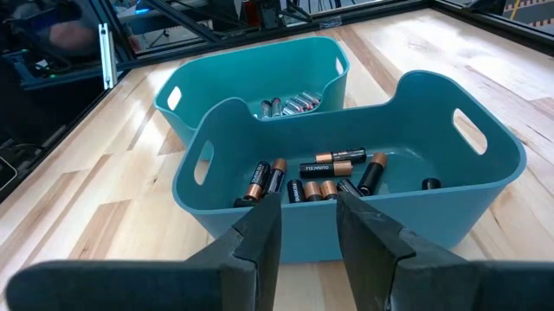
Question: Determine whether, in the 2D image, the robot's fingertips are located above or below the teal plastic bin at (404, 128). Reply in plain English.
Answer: The robot's fingertips appear below the teal plastic bin at (404, 128) in the 2D image.

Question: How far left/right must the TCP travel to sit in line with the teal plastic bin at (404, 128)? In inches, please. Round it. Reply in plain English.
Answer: I need to move sideways to line up with the teal plastic bin at (404, 128), and the move is 4 in to the right.

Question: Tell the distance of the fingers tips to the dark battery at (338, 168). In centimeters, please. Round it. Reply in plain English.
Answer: The Euclidean distance from the gripper fingertips to the dark battery at (338, 168) is 16 cm.

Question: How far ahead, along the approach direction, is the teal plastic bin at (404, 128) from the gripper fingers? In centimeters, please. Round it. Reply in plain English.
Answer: In the gripper's forward direction, the gap from the tips to the teal plastic bin at (404, 128) measures 16 cm.

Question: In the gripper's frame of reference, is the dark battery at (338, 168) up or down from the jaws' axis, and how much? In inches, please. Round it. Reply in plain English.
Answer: For the arm to point straight at the dark battery at (338, 168), its up/down shift in the gripper frame is 2 in down.

